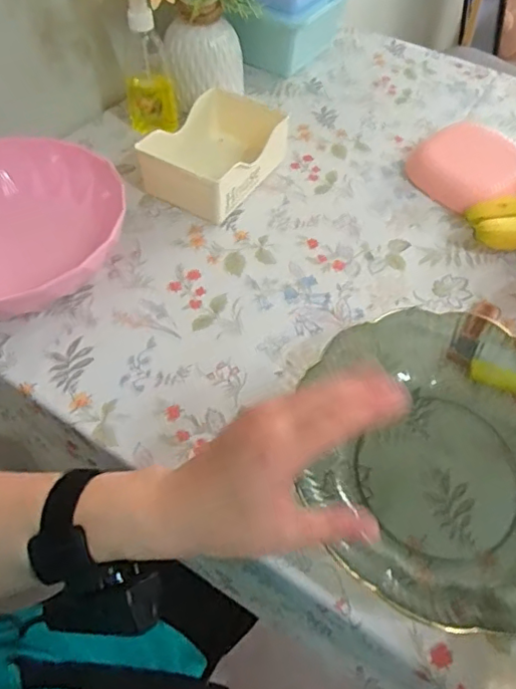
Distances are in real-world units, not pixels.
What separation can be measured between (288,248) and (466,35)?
1343 millimetres

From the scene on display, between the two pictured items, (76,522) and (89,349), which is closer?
(76,522)

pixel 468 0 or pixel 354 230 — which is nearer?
pixel 354 230

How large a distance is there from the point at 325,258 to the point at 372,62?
0.442 meters

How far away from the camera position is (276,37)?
0.741m

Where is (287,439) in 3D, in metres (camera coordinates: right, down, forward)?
(0.019, 0.055, 0.359)

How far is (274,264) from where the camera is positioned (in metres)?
0.603

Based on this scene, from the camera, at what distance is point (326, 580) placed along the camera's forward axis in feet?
1.418

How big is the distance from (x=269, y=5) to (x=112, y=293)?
0.415 m

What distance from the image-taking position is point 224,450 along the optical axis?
0.368m

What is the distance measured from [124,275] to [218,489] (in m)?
0.309

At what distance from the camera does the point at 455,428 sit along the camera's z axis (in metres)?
0.500

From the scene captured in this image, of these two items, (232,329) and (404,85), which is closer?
(232,329)

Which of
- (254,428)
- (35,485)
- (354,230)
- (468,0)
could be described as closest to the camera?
(254,428)

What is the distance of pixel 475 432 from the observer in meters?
0.499

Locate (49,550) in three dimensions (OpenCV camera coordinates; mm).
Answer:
(-124, 120, 380)

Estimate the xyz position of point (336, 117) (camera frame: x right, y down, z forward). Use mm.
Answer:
(112, -323, 764)

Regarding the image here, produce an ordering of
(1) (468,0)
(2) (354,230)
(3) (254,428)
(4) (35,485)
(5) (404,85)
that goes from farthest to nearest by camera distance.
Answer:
(1) (468,0) > (5) (404,85) > (2) (354,230) > (4) (35,485) > (3) (254,428)

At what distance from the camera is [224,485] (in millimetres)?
362

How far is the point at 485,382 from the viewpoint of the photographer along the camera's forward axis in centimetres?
51.7

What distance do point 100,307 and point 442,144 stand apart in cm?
44.5

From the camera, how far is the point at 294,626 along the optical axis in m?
0.535

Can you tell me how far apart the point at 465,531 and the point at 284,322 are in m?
0.237
